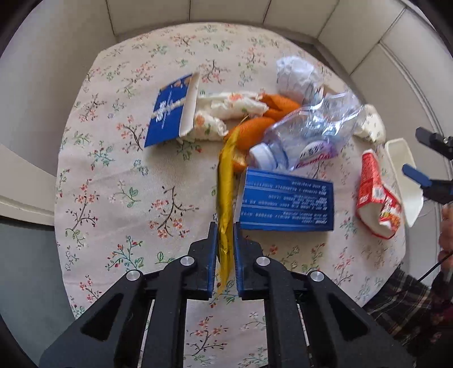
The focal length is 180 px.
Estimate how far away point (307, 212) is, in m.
0.152
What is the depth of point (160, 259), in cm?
15.6
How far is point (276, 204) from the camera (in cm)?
15.1
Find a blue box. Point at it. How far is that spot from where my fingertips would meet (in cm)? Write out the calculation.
Where the fingertips would meet: at (226, 230), depth: about 13.1 cm
Blue box: at (286, 202), depth: about 15.2 cm
Ahead = object depth - fingertip depth = 15.2 - 13.1 = 2.1 cm
Right of the fingertips: about 5.5 cm
Down from the fingertips: about -1.9 cm
Total distance = sqrt(ahead^2 + right^2 + down^2) = sqrt(2.1^2 + 5.5^2 + (-1.9)^2) = 6.2 cm
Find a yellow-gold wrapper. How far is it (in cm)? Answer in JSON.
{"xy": [225, 181], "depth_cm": 16.0}
